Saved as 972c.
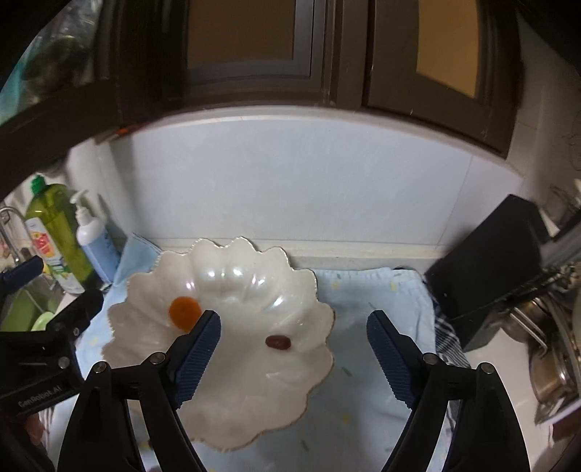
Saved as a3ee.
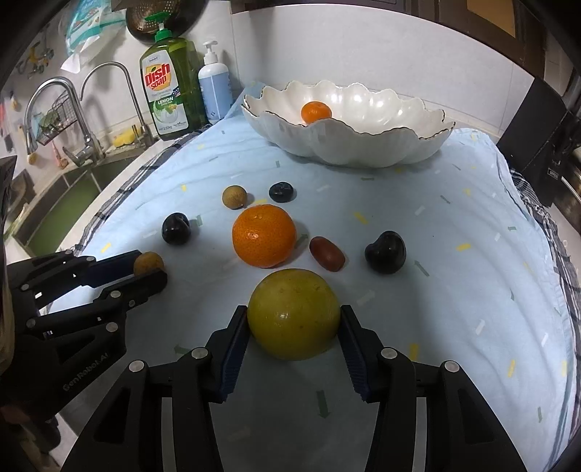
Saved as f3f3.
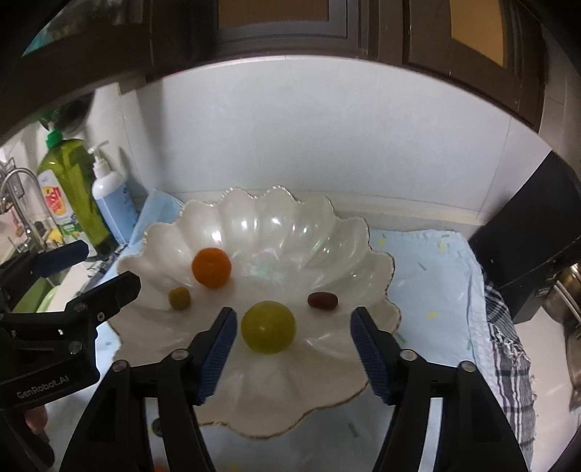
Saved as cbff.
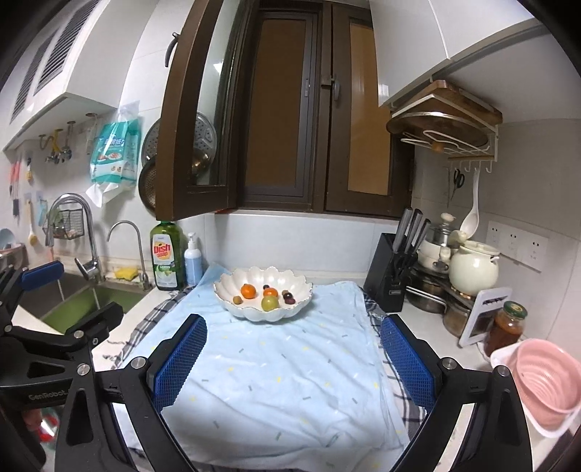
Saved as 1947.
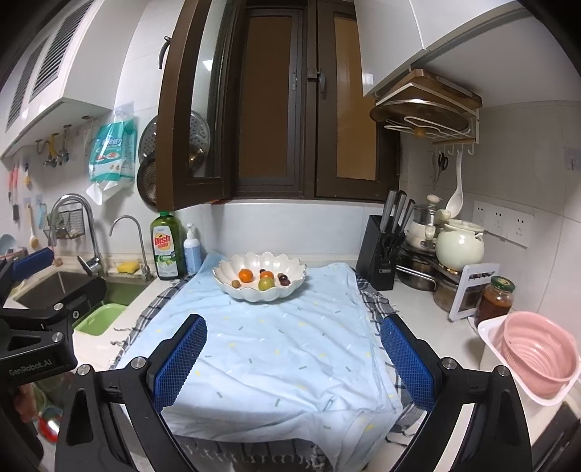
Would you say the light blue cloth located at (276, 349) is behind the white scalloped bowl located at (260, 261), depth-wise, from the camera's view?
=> No
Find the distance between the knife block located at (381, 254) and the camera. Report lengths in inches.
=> 26.1 inches
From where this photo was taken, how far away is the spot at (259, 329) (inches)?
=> 19.6 inches
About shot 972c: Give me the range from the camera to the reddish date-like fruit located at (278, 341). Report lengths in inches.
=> 10.3 inches
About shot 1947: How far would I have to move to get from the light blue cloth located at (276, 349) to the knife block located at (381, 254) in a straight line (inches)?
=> 16.9 inches
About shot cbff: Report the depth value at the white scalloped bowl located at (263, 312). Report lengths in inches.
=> 20.2 inches
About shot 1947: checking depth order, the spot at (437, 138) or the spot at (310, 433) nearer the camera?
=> The spot at (310, 433)
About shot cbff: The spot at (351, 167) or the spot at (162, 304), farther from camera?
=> The spot at (351, 167)
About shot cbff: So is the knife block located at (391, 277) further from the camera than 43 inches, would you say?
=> No
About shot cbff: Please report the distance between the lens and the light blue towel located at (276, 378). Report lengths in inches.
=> 15.0 inches
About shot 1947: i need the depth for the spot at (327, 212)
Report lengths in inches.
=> 31.4 inches
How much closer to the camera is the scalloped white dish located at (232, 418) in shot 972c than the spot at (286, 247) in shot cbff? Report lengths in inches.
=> 23.2 inches
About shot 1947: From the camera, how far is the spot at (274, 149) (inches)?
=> 33.8 inches
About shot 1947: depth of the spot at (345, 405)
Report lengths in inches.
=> 11.2 inches
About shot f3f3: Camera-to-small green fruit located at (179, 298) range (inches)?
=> 8.7 inches
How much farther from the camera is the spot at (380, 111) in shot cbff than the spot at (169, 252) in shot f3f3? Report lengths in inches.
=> 18.1 inches
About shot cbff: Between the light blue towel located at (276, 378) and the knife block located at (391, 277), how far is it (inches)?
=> 17.2 inches
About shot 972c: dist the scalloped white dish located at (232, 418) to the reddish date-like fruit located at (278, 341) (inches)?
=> 4.4 inches
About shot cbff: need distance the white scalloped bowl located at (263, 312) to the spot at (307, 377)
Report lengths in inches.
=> 7.4 inches
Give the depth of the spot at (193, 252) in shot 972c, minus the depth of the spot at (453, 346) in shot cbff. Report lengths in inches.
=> -5.1 inches
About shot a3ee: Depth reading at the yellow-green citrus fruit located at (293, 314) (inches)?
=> 3.7 inches
